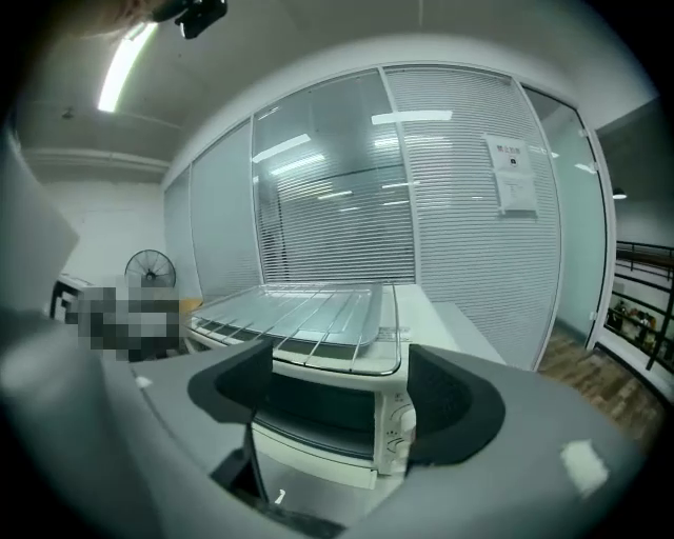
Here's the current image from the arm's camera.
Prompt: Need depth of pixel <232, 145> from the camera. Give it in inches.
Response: 41.1 inches

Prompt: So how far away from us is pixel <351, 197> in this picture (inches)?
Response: 33.7 inches

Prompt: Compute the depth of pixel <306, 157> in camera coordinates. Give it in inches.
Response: 35.0 inches

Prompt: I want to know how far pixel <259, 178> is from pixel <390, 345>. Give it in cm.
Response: 130.8 centimetres

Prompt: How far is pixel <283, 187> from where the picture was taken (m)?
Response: 0.971 metres

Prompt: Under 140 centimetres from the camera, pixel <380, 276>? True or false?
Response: true

